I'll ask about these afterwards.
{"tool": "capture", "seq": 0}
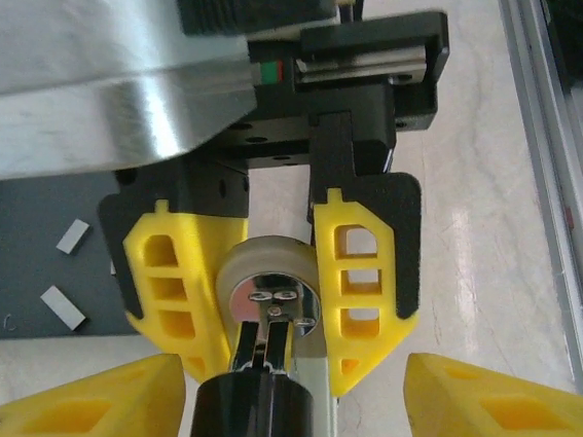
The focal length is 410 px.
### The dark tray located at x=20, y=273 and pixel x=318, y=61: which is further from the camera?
the dark tray located at x=20, y=273

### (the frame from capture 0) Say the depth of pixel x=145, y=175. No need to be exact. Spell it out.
eleven centimetres

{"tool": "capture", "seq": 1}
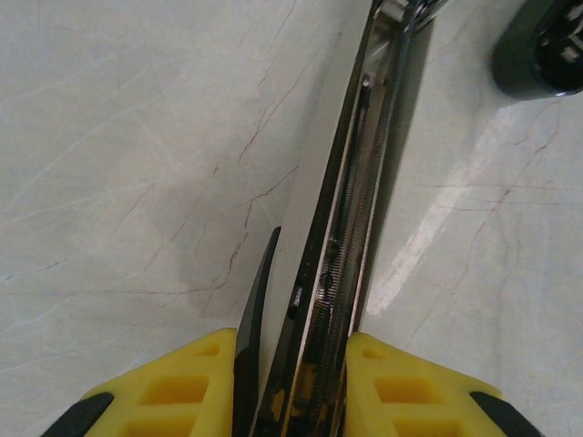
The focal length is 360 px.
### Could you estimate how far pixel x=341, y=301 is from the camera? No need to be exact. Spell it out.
nine centimetres

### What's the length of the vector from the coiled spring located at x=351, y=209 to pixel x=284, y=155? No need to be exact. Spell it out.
five centimetres

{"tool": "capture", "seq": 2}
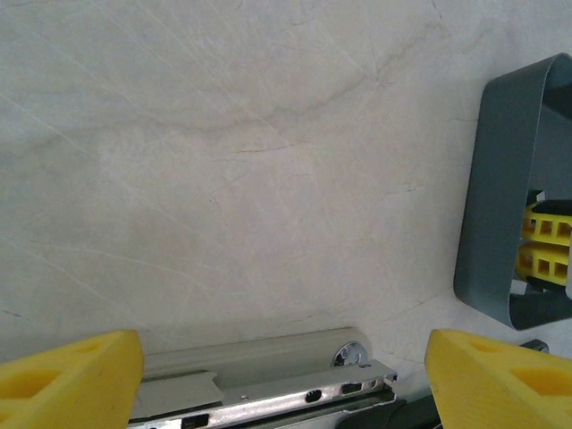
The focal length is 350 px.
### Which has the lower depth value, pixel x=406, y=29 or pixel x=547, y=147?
pixel x=406, y=29

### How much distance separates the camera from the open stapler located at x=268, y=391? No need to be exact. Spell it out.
fifteen centimetres

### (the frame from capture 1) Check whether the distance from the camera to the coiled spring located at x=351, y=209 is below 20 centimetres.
yes

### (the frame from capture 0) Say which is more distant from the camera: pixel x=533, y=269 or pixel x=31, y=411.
pixel x=533, y=269

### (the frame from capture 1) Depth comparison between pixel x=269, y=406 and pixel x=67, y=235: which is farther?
pixel x=67, y=235

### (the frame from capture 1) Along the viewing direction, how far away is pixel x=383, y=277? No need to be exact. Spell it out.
fourteen centimetres

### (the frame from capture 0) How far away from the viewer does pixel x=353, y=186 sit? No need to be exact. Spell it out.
ten centimetres

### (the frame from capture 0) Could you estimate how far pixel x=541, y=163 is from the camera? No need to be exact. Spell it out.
thirty-four centimetres

